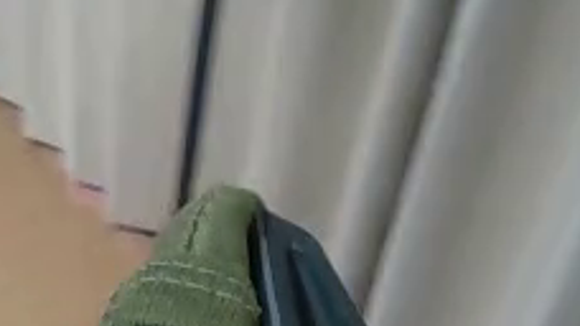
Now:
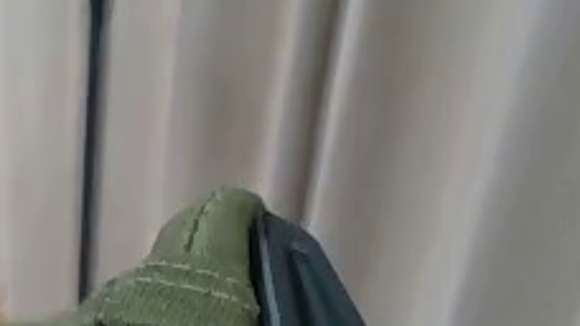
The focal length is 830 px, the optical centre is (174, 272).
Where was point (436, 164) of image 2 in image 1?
out of view
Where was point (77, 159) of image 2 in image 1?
[185, 52]
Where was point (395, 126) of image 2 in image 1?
[543, 25]
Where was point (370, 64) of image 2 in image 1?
out of view
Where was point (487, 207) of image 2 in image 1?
out of view
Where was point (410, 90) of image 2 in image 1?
out of view
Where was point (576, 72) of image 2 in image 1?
out of view
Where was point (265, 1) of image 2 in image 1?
out of view
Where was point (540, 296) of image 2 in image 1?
out of view
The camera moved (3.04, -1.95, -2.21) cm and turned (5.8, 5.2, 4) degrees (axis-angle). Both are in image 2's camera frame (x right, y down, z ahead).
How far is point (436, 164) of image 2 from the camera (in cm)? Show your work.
Match in image 1: out of view, so can't triangulate
Depth ≈ 76.8 cm
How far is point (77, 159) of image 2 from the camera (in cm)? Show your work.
Match in image 1: (185, 52)
Lens distortion: small
Without the rotation = (185, 52) rotated by (-5.8, -5.2, -4) degrees = (98, 142)
Shift in x = 98 − 77 = 21 px
Pixels from centre = 98 − 174 = -76 px
Depth = (focal length × move right − pixels from centre × move ahead) / shift = (830 × 3.04 − (-76) × (-2.21)) / 21 = (2523.2 − 167.96) / 21 = 2355.24 / 21 = 112.2 cm
